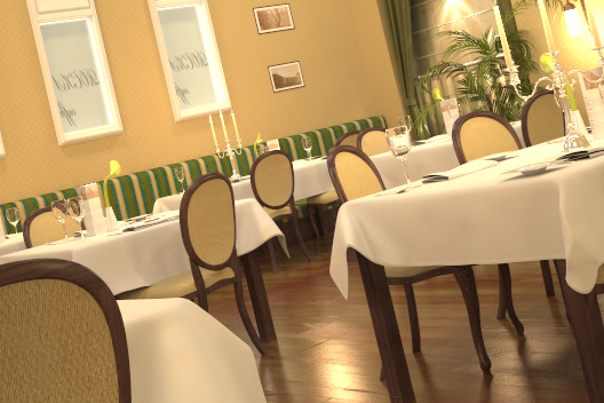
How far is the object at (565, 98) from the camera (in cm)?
394.6
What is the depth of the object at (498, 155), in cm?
404.1
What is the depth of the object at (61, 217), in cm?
564.6
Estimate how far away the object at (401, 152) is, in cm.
370.0
